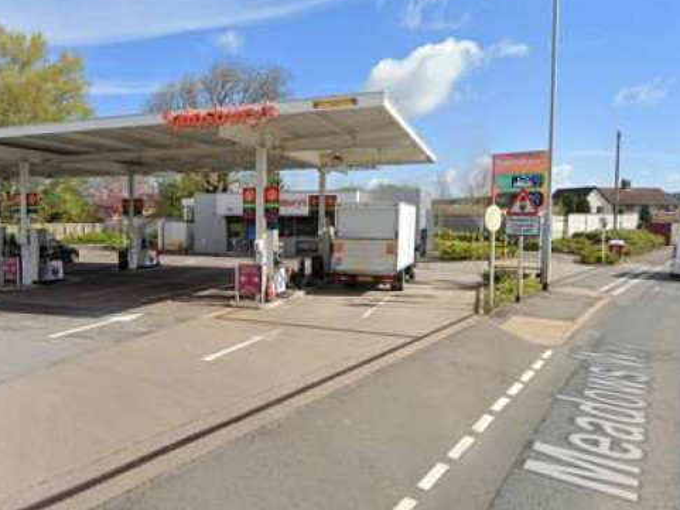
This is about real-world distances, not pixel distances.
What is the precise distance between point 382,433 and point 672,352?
7584mm

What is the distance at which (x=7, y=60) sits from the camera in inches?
1330

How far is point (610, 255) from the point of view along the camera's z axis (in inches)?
1344

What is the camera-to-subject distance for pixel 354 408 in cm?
690

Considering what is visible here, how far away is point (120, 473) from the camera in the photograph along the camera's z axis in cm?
490

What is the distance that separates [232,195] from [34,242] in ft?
62.6

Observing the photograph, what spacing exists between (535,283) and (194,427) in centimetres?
1590

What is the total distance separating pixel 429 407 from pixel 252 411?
2.23 m

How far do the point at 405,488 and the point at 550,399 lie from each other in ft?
12.1

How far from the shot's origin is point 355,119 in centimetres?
1370

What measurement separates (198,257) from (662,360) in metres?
27.0

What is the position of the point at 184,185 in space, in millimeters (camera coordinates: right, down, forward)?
(-14506, -6389, 49158)

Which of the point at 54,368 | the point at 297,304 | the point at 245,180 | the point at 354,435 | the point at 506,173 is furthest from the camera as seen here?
the point at 245,180

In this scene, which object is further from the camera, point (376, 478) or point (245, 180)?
point (245, 180)

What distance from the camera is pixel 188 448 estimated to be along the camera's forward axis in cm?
553

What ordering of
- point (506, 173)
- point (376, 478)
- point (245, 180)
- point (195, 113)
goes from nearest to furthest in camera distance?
point (376, 478) → point (195, 113) → point (506, 173) → point (245, 180)

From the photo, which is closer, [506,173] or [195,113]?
[195,113]

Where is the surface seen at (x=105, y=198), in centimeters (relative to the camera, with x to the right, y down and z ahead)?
(-2454, -589, 5459)

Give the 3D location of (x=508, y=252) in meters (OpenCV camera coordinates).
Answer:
(11.61, -0.22, 40.25)

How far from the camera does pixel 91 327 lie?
36.9 ft

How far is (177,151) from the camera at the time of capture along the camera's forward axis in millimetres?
18855

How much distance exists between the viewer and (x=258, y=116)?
12213 millimetres

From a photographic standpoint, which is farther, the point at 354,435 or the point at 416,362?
the point at 416,362
